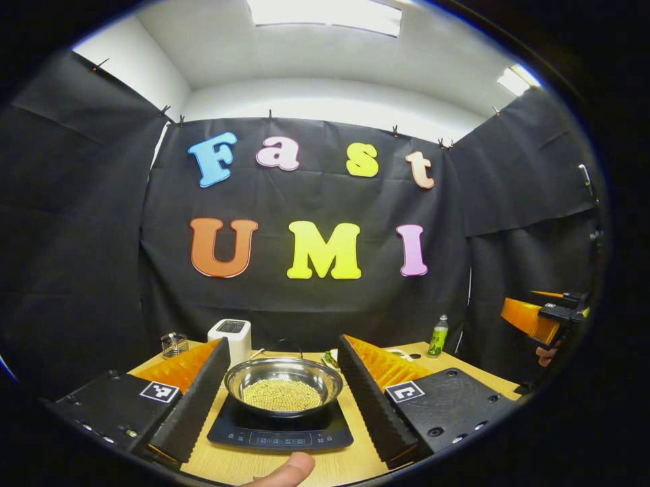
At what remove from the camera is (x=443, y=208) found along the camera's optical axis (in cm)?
111.6

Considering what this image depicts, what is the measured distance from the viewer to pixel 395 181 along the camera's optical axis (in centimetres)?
109.4

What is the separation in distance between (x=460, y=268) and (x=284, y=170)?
1117 mm

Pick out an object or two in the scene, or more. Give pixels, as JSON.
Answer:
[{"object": "cooktop", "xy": [279, 431]}, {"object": "pot", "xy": [283, 386]}]

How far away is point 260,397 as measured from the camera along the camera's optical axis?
0.370 m

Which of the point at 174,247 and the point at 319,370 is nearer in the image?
the point at 319,370

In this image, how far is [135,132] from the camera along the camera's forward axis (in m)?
0.642

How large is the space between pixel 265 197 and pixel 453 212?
1055 mm

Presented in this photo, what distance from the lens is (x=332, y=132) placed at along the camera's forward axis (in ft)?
3.632

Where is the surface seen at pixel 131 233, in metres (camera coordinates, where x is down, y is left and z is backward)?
(-0.055, 0.853, -0.675)

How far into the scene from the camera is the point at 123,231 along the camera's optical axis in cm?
63.0

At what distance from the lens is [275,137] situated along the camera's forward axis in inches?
40.68

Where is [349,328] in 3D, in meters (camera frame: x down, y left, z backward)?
(0.432, -0.121, -0.908)

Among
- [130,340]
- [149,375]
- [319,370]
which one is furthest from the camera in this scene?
[130,340]

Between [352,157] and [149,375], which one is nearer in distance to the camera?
[149,375]

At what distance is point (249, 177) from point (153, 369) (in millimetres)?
1041

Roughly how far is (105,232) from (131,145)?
535 millimetres

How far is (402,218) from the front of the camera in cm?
106.9
